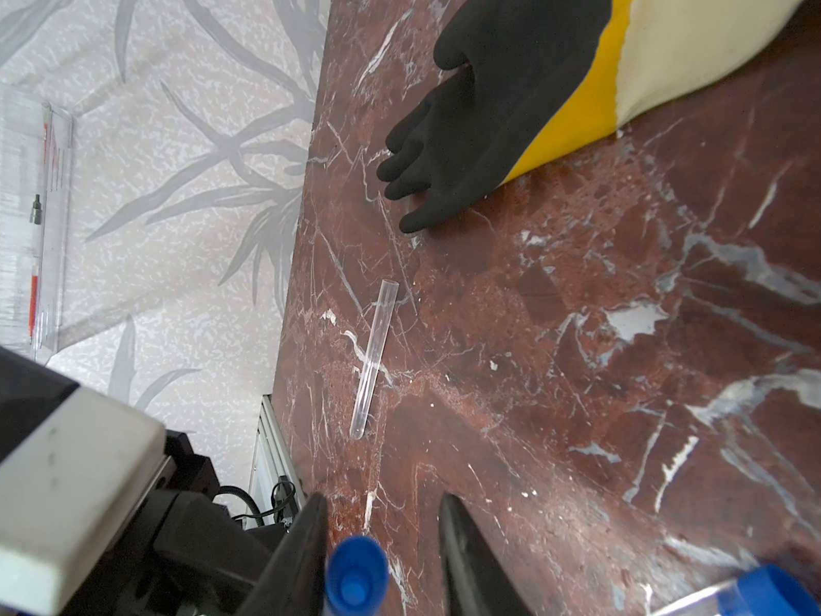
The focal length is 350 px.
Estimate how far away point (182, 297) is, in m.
0.613
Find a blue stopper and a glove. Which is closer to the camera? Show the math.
Blue stopper: at (358, 563), depth ~ 8.6 cm
Glove: at (564, 67), depth ~ 16.0 cm
Comparison: 8.6 < 16.0
Closer: blue stopper
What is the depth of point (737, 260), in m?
0.120
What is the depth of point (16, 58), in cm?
45.1
